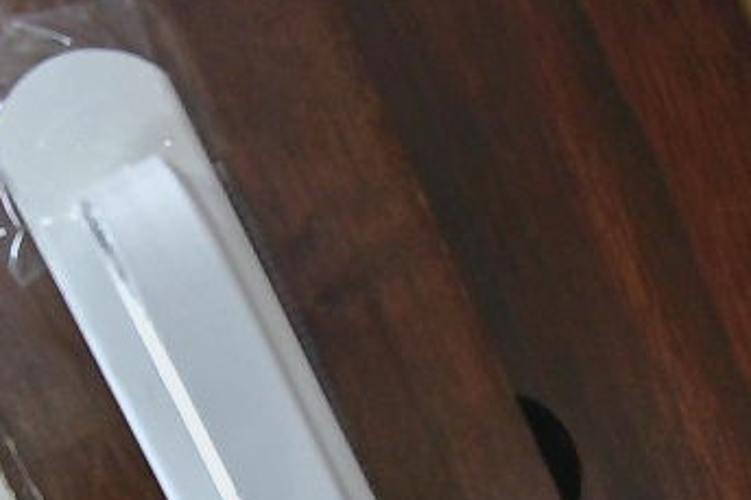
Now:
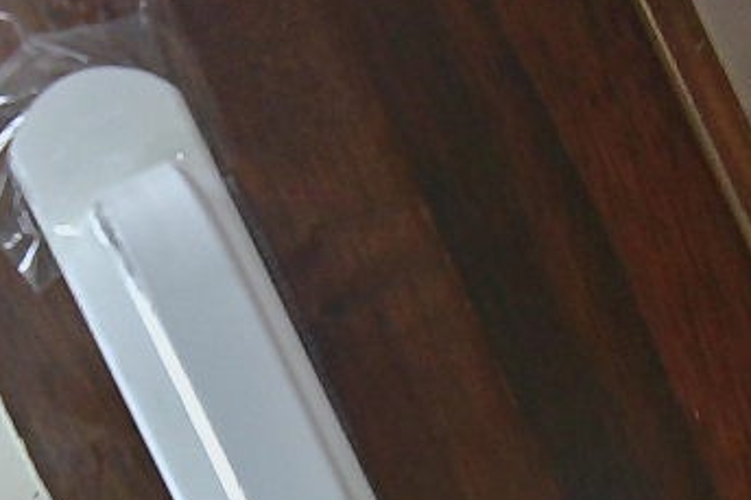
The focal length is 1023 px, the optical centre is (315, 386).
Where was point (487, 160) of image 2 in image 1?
[524, 91]
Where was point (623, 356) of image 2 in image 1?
[679, 324]
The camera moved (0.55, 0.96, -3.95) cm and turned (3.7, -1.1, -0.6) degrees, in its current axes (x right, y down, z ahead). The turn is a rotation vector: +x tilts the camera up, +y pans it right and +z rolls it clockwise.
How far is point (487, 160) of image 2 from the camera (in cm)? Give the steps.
In image 1: (524, 91)
Lens distortion: small
With the camera's turn undone = (524, 91) rotated by (-3.7, 1.1, 0.6) degrees = (544, 163)
Disparity in x = 544 − 487 = 57 px
Pixels from centre = 544 − 315 = 229 px
Depth = (focal length × move right − pixels from centre × move ahead) / disparity = (1023 × 0.55 − 229 × (-3.95)) / 57 = (562.65 − (-904.55)) / 57 = 1467.2 / 57 = 25.7 cm
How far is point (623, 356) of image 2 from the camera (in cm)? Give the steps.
In image 1: (679, 324)
Lens distortion: small
With the camera's turn undone = (679, 324) rotated by (-3.7, 1.1, 0.6) degrees = (701, 394)
Disparity in x = 701 − 623 = 78 px
Pixels from centre = 701 − 315 = 386 px
Depth = (focal length × move right − pixels from centre × move ahead) / disparity = (1023 × 0.55 − 386 × (-3.95)) / 78 = (562.65 − (-1524.7)) / 78 = 2087.35 / 78 = 26.8 cm
